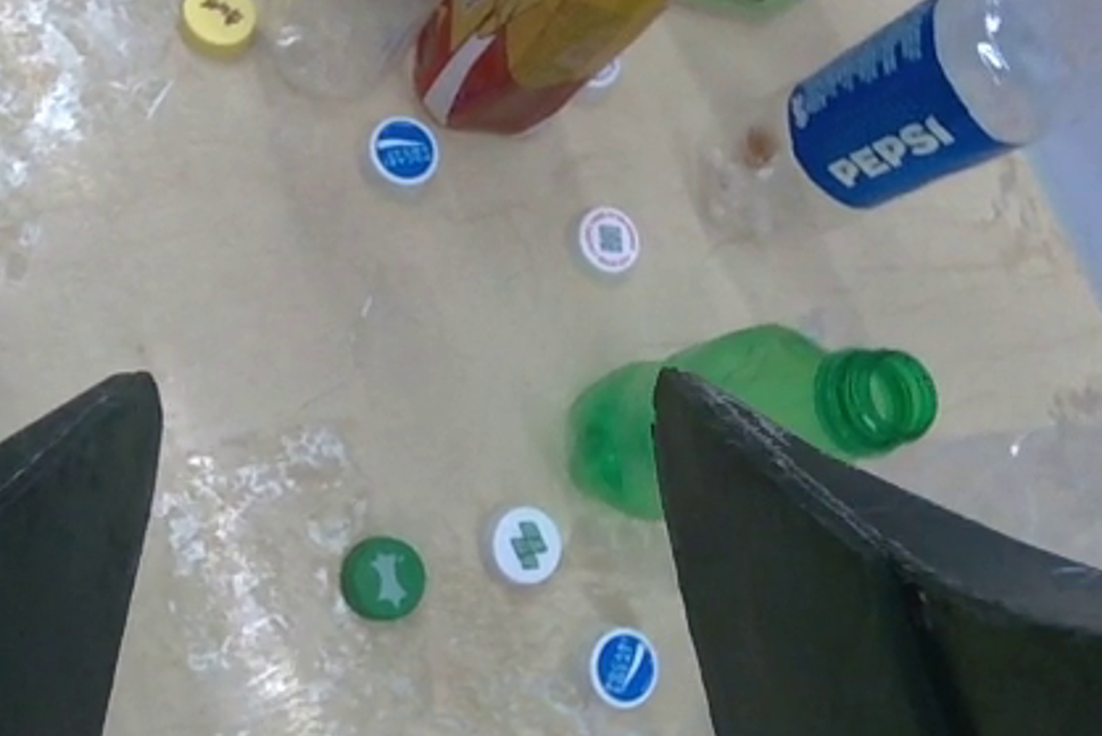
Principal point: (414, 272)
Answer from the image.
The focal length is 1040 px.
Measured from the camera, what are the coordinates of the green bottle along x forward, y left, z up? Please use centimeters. (29.3, -12.6, -3.7)
